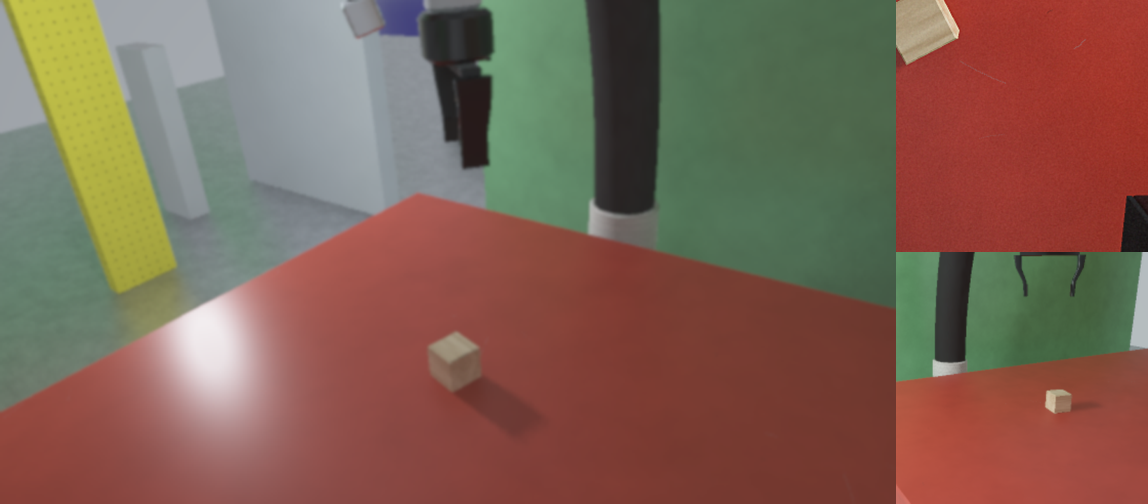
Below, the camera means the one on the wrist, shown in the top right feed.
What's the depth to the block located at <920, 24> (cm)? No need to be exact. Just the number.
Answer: 26
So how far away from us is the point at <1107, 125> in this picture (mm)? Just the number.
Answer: 327
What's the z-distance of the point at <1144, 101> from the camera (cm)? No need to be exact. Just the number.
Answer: 32
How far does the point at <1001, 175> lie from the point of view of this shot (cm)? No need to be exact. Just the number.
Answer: 33
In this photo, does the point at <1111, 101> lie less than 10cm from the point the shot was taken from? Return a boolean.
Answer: False
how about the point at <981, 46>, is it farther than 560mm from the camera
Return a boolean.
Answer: False
